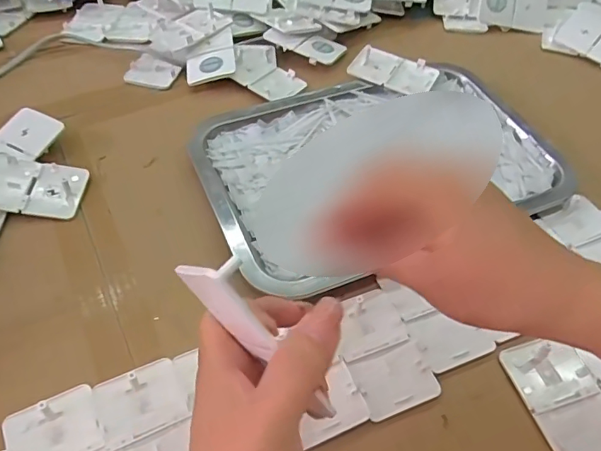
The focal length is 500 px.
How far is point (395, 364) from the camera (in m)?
0.342
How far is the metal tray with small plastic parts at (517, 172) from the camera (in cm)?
45.0
